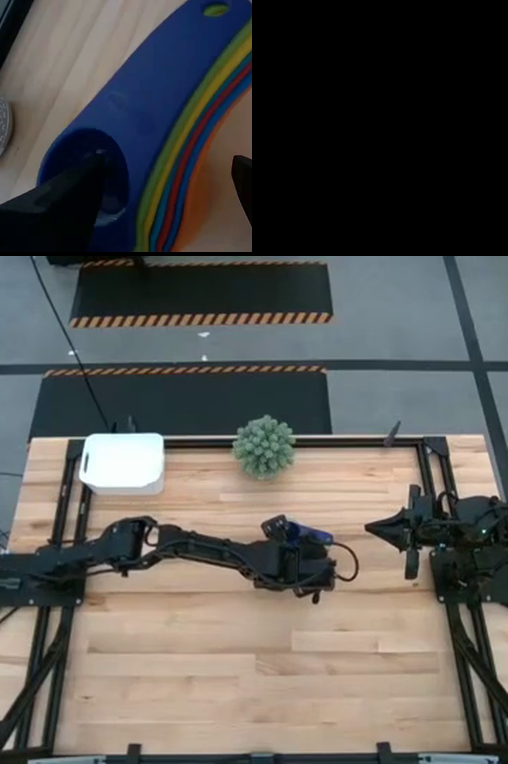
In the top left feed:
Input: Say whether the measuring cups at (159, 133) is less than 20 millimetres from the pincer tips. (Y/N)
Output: N
